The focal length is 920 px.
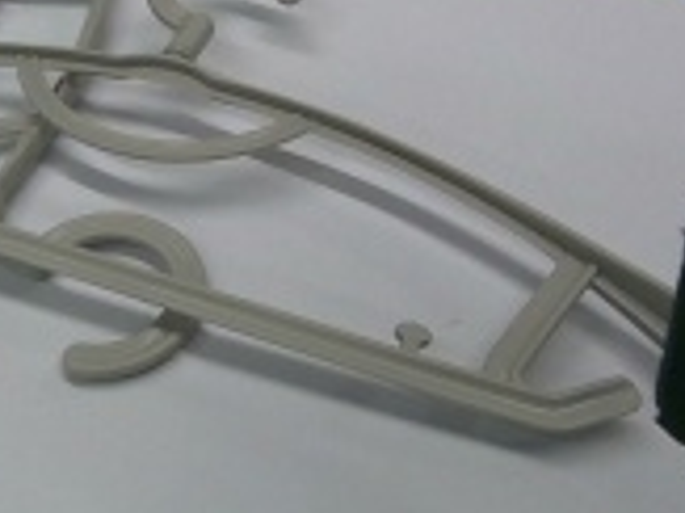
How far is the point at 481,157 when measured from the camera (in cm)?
34.1

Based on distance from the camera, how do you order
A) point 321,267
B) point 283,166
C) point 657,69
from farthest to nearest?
1. point 657,69
2. point 283,166
3. point 321,267

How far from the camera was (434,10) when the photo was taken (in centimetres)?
40.4

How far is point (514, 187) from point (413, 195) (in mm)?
35

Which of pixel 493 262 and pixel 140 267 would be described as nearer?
pixel 140 267

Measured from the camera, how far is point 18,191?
31.8 cm

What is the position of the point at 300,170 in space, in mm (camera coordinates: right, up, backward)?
(-16, 31, -332)

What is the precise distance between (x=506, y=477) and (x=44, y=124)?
0.664 feet

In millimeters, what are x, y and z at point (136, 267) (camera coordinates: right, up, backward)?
(-65, -4, -284)

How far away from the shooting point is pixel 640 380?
0.923ft

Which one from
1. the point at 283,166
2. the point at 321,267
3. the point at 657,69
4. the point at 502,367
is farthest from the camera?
the point at 657,69

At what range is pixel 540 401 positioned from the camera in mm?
262

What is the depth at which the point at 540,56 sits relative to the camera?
0.384 metres

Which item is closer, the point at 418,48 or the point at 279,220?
the point at 279,220

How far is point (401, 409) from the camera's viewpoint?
0.881 ft

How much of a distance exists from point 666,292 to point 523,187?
0.068 meters

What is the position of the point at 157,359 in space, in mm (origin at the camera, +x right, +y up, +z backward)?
(-56, -31, -271)

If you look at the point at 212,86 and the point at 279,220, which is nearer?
the point at 279,220

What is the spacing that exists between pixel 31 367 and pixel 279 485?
8.3cm

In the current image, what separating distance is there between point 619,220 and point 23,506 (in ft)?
0.685

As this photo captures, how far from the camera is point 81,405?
0.858 feet

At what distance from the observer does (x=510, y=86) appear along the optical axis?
0.370m

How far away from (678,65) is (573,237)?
0.129m
